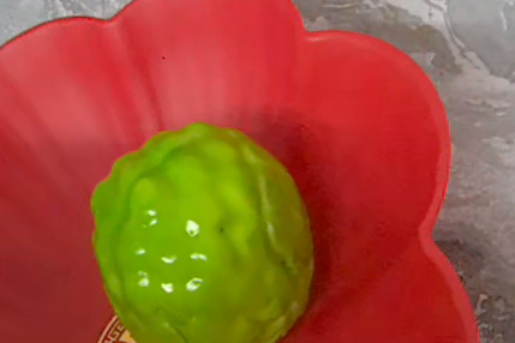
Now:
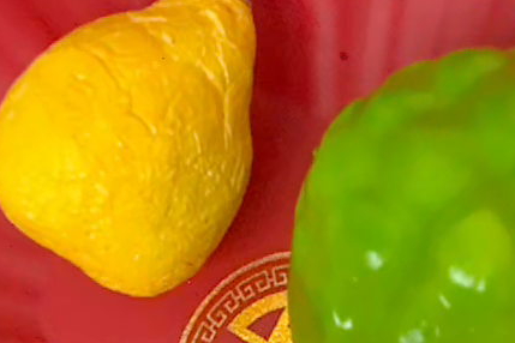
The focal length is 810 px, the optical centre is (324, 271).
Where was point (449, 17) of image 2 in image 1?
hidden
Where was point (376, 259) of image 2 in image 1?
[120, 220]
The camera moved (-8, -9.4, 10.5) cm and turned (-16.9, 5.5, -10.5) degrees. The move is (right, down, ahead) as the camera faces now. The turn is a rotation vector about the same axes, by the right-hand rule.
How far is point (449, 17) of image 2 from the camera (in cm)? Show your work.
Match in image 1: hidden, so can't triangulate
Depth by eye ≈ 17.7 cm
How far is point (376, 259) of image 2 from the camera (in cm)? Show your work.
Match in image 1: (120, 220)
Lens distortion: small
Corrected for the turn = (120, 220) rotated by (16.9, -5.5, 10.5) degrees = (54, -86)
Shift in y = -86 − 259 = -345 px
Pixels from centre = -86 − 271 = -357 px
Depth = (focal length × move down − pixels from centre × move ahead) / shift = (810 × (-9.4) − (-357) × 10.5) / (-345) = (-7614 − (-3748.5)) / (-345) = -3865.5 / (-345) = 11.2 cm
